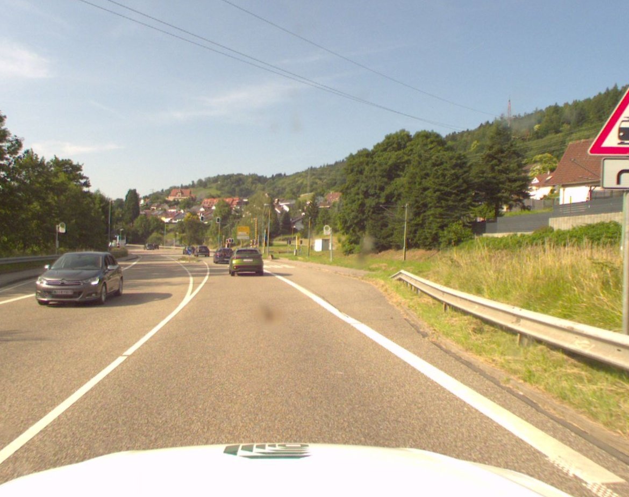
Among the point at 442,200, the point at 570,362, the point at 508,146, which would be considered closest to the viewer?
the point at 570,362

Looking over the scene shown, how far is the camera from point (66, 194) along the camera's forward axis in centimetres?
5048

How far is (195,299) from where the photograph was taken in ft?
50.1

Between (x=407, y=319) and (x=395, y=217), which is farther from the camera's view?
(x=395, y=217)

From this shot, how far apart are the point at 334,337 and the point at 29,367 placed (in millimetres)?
4690

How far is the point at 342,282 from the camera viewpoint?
73.8ft

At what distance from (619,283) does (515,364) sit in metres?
4.05

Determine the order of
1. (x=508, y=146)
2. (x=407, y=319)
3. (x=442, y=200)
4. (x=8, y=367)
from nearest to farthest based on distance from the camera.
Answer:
(x=8, y=367)
(x=407, y=319)
(x=442, y=200)
(x=508, y=146)

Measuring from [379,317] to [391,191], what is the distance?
68.8 metres

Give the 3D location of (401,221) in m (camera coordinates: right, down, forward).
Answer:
(12.26, -3.96, 77.71)

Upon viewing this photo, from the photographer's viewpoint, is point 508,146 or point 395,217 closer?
point 508,146

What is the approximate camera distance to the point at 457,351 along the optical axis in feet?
25.1

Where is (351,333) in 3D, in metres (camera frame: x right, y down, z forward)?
(0.61, 1.48, 9.31)

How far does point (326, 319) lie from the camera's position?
36.0 feet

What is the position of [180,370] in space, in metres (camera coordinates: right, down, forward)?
(-1.74, 1.54, 6.50)

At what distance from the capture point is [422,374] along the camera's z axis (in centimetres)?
643

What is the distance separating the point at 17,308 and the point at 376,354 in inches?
397

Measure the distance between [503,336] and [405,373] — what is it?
199 cm

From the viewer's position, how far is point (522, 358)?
21.0ft

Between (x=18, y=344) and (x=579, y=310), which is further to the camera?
(x=579, y=310)

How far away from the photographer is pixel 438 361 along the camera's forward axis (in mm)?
6967

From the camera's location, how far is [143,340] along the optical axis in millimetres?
8519

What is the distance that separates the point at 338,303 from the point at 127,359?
8.02 m
